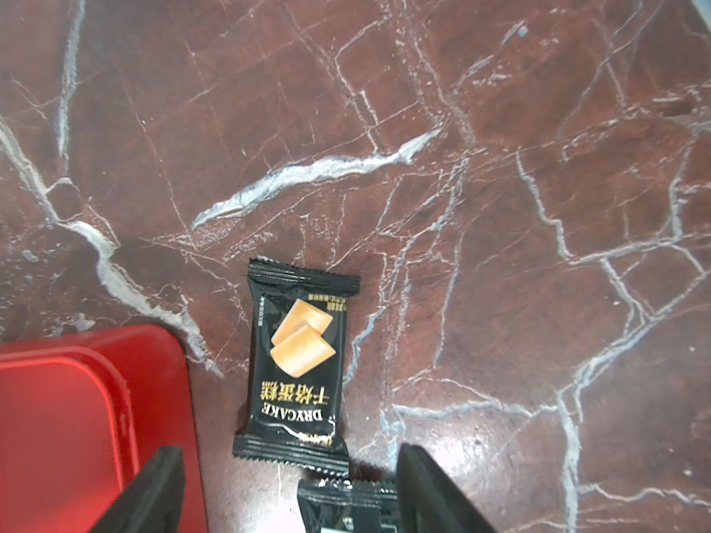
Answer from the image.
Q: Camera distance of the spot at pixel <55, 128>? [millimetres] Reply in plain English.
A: The spot at pixel <55, 128> sits 169 mm from the camera.
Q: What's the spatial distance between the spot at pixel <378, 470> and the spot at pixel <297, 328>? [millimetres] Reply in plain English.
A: From the spot at pixel <378, 470> to the spot at pixel <297, 328> it is 78 mm.
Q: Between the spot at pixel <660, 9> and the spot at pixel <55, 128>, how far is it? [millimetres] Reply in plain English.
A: The Euclidean distance from the spot at pixel <55, 128> to the spot at pixel <660, 9> measures 307 mm.
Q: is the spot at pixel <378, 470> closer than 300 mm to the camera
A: Yes
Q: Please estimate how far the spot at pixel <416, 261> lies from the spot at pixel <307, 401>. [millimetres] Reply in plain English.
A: The spot at pixel <307, 401> lies at a distance from the spot at pixel <416, 261> of about 82 mm.
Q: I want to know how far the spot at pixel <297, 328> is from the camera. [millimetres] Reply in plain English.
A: By my estimate, the spot at pixel <297, 328> is 166 mm from the camera.
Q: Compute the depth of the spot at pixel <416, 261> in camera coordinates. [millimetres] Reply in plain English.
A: The camera sees the spot at pixel <416, 261> at a depth of 185 mm.
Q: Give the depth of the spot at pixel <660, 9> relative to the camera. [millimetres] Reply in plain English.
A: The camera is separated from the spot at pixel <660, 9> by 194 mm.
